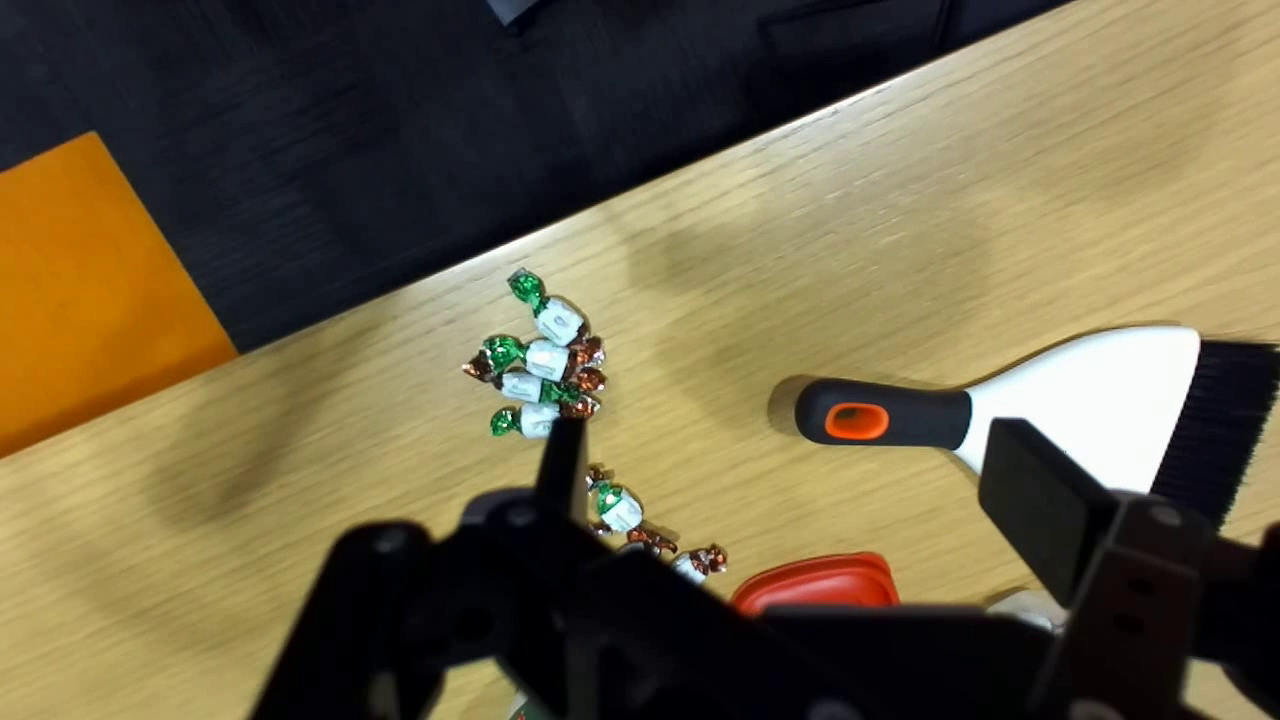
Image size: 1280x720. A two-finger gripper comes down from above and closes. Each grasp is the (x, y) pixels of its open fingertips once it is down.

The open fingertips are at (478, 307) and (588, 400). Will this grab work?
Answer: No

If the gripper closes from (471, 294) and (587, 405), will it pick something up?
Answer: No

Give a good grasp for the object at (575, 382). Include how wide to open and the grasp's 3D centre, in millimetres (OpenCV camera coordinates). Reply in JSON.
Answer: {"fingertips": [[474, 392], [595, 317]], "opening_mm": 79, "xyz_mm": [-61, -4, 401]}

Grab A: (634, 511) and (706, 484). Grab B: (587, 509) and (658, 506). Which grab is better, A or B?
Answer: B

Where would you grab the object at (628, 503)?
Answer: [[574, 500], [671, 501]]

